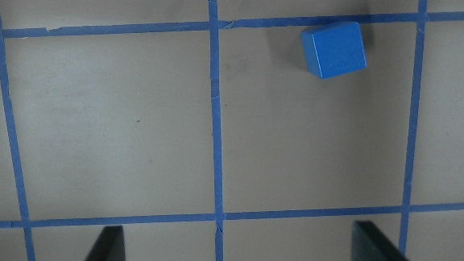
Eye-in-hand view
Input: how far sideways is the blue block from the tool tip
(1) 0.116 m right
(2) 0.116 m left
Output: (1)
Input: Tell me the distance from the viewpoint to the blue block.
(1) 0.176 m
(2) 0.384 m
Output: (2)
